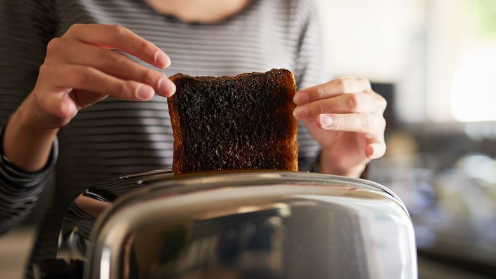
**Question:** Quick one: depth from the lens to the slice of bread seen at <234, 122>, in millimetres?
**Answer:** 412 mm.

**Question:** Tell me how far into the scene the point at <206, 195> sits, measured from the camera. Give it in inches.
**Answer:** 13.1 in.

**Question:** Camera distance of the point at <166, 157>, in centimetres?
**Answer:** 60.5 cm.

